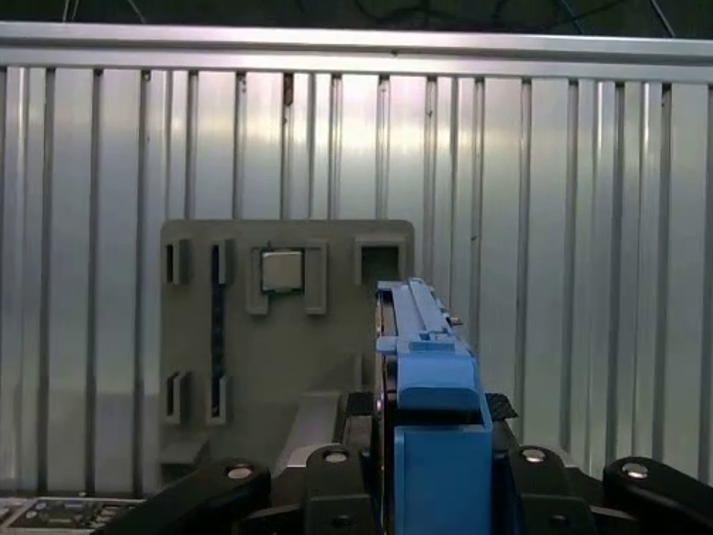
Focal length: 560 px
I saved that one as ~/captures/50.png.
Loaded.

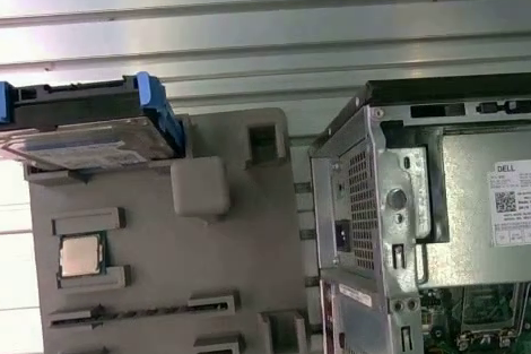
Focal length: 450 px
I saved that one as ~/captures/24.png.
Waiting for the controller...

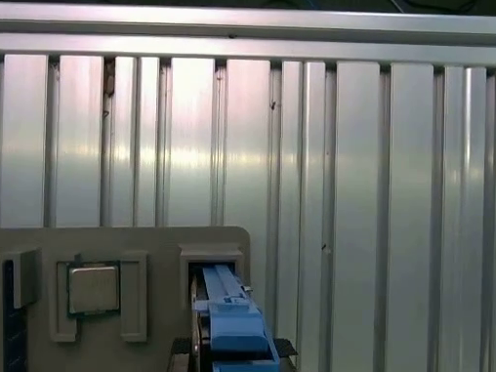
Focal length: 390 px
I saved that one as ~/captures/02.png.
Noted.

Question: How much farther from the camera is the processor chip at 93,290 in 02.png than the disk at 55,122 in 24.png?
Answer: 3.5 cm

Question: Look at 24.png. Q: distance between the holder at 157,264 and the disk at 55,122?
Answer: 16.9 cm

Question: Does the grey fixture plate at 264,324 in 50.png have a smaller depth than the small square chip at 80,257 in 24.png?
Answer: No

